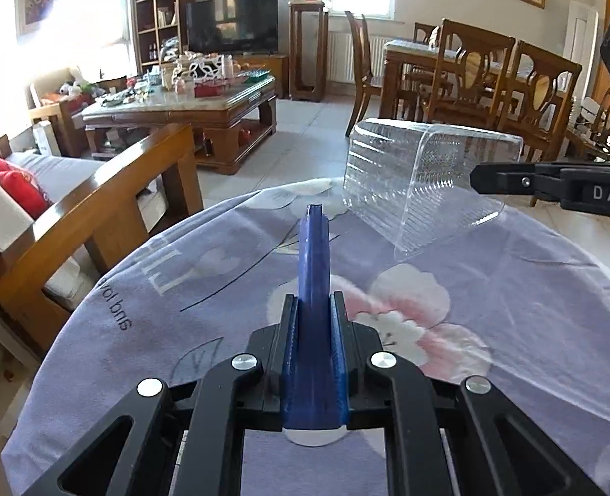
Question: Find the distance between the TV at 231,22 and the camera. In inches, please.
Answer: That's 110.4 in.

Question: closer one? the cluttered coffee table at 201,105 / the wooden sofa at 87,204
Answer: The wooden sofa is closer.

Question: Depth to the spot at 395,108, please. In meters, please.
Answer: Somewhere near 1.935 m.

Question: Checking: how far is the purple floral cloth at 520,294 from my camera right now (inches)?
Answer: I'd estimate 9.2 in.

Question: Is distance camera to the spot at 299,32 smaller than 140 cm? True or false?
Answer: False.

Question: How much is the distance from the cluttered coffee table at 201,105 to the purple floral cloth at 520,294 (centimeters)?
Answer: It's about 178.4 cm.

